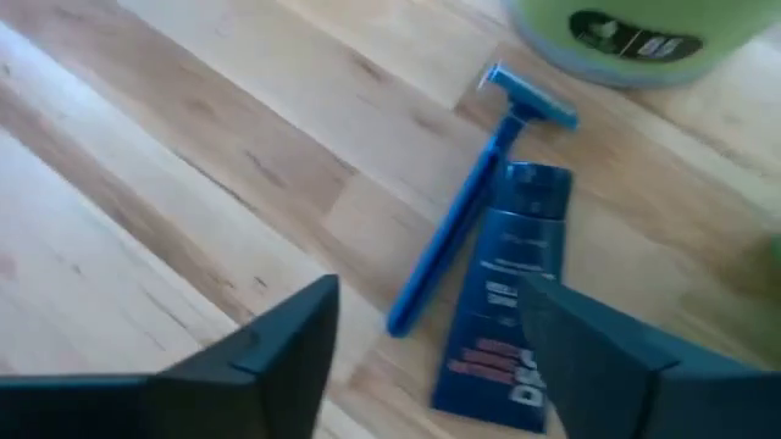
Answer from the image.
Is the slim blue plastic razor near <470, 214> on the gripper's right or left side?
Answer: right
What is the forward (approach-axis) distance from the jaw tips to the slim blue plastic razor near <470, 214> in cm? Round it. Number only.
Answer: 5
